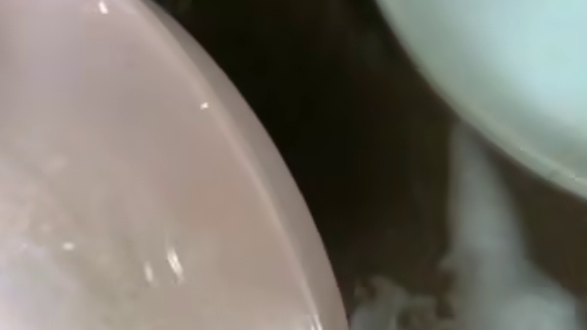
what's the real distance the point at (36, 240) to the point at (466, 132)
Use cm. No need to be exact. Just about 11 cm.
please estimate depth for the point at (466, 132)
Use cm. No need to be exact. I'd say 15 cm.
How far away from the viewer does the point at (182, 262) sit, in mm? 117 mm.
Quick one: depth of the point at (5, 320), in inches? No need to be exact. 6 in.
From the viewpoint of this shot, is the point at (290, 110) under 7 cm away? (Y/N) N.
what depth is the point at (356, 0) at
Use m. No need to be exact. I'd estimate 0.17 m.
